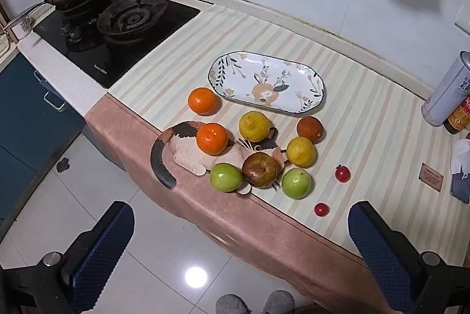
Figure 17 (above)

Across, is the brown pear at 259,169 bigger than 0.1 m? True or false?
false
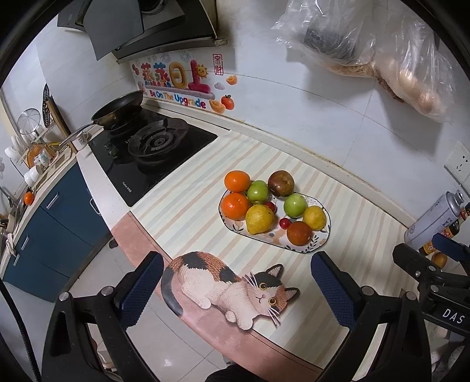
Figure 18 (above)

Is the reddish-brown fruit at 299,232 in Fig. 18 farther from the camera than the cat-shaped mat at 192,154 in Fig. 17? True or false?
false
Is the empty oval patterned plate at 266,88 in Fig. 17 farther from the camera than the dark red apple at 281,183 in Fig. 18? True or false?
true
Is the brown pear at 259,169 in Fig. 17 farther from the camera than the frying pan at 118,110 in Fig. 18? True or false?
false
